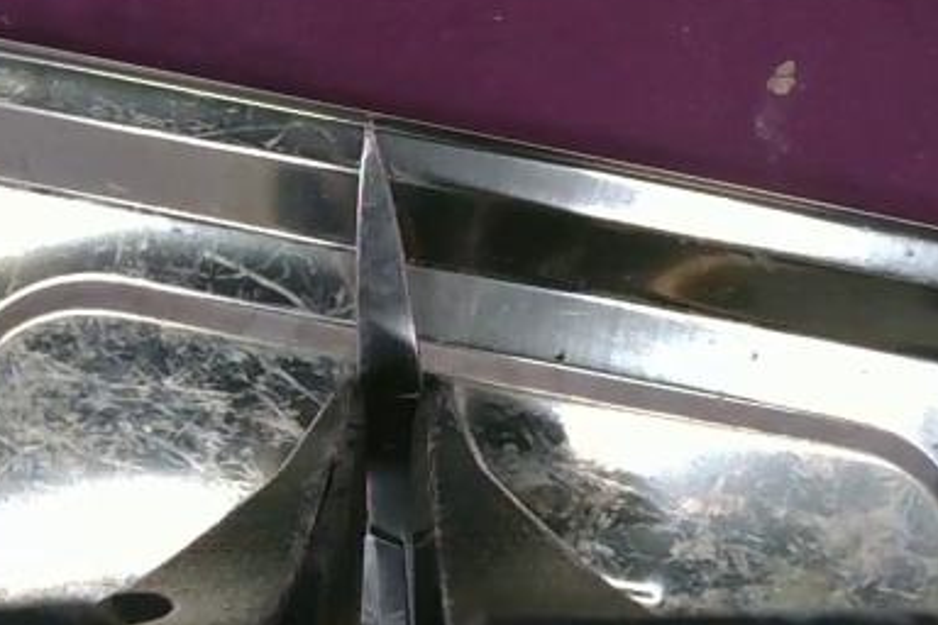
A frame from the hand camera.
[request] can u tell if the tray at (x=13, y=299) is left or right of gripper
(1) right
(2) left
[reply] 2
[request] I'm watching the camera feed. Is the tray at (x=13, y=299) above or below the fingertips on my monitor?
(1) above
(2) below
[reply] 1
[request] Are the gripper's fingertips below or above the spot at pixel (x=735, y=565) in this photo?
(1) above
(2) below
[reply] 1
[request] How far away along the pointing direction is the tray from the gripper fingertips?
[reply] 1.3 cm
